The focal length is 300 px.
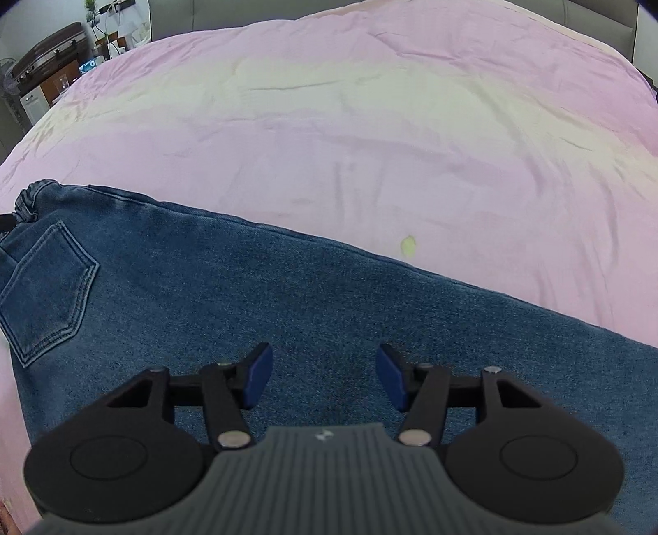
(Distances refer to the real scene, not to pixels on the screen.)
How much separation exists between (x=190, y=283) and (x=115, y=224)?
134 mm

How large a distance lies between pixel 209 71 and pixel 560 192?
0.667 meters

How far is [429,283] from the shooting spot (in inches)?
8.46

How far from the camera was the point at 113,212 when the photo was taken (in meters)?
0.280

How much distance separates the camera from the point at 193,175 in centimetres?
34.1

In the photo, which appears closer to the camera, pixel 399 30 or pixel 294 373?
pixel 294 373

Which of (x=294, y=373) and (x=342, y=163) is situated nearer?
(x=294, y=373)

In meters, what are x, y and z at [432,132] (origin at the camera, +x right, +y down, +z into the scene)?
(0.138, -0.181, 0.341)

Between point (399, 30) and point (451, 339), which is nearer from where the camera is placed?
point (451, 339)

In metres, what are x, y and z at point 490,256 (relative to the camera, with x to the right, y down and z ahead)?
(0.152, -0.018, 0.250)

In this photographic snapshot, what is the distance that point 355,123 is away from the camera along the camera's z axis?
0.361 metres

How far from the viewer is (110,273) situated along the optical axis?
238 millimetres

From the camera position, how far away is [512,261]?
0.805 feet

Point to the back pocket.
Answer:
(45, 288)

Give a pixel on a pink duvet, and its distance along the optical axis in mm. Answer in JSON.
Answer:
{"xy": [370, 124], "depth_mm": 358}

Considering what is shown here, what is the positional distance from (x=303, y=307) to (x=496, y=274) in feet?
0.556

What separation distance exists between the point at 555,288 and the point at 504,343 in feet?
0.338

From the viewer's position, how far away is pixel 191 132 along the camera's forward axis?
1.306 feet

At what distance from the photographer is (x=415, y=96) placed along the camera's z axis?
1.265 ft
